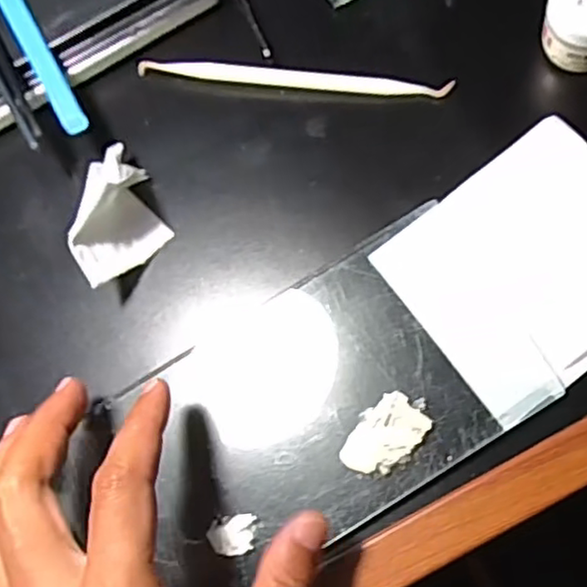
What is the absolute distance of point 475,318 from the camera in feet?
0.879

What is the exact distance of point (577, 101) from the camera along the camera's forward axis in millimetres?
298

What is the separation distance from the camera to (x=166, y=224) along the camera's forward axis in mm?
313

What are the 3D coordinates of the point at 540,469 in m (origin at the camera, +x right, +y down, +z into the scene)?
(0.100, 0.070, 0.241)

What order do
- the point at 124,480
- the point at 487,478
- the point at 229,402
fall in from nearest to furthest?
the point at 124,480, the point at 487,478, the point at 229,402

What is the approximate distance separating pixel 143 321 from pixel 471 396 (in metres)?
0.147

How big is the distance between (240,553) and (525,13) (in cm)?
26.9

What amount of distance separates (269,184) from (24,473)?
0.515ft

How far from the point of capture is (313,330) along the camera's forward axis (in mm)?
282

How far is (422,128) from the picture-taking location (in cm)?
30.1

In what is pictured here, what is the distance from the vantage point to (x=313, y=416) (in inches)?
10.54

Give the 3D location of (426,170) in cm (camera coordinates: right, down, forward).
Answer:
(6.0, -5.2, 29.3)

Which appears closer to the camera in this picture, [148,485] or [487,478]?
[148,485]

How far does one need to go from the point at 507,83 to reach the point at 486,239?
7.4 centimetres

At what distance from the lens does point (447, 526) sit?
244mm

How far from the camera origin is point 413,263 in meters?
0.280

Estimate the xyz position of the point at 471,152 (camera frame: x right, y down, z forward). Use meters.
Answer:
(0.080, -0.061, 0.293)

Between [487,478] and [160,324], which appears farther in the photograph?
[160,324]

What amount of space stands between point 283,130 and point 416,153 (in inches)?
2.41

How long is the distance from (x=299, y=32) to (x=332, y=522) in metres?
0.218

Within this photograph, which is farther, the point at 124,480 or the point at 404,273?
the point at 404,273

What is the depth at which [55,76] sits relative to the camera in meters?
0.317

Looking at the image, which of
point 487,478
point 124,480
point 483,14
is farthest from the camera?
point 483,14
